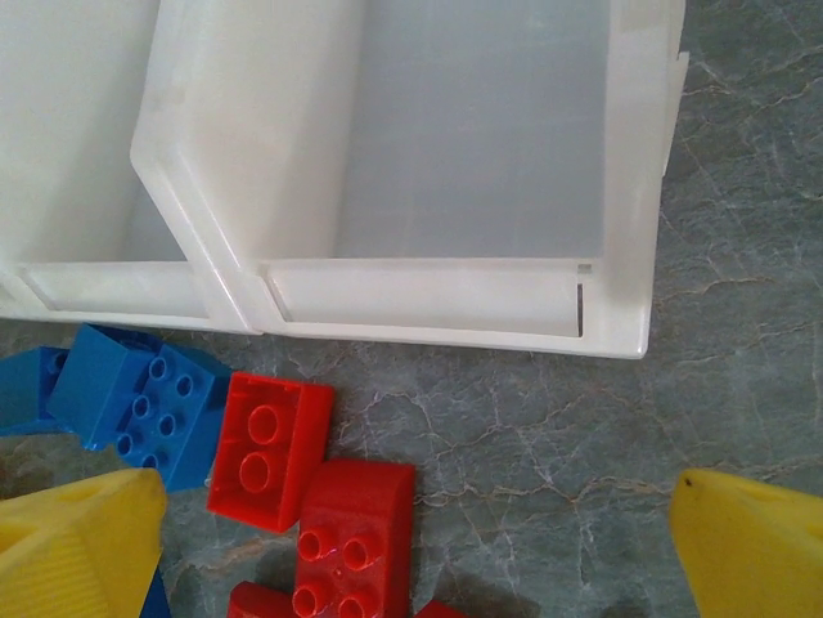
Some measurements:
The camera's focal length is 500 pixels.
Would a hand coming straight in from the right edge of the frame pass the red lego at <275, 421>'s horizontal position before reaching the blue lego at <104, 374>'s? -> yes
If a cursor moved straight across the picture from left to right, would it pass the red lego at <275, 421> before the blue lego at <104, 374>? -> no
